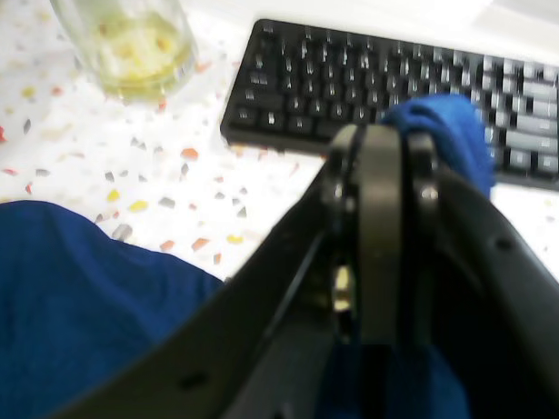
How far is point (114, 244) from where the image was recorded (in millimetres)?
416

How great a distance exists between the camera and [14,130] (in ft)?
1.57

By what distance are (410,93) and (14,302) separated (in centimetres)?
35.0

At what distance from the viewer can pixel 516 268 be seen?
70mm

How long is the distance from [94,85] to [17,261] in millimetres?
172

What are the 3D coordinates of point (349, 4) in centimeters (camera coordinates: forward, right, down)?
(52.2, 7.5, -21.6)

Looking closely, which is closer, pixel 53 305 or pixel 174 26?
pixel 53 305

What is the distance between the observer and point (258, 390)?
0.06m

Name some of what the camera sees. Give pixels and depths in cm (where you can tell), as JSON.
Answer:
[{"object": "keyboard", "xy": [533, 124], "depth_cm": 41.0}, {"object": "glass bottle", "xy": [113, 7]}]

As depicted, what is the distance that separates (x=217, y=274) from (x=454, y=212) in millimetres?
321

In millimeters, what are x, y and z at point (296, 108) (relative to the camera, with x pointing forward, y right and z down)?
(447, 17, -89)

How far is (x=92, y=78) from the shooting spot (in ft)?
1.64

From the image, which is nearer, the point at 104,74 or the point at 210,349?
the point at 210,349

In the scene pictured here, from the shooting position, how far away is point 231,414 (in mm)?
57

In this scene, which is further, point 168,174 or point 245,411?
point 168,174

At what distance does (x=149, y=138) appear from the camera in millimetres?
463

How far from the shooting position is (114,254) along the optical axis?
412 mm

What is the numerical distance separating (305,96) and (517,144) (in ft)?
0.63
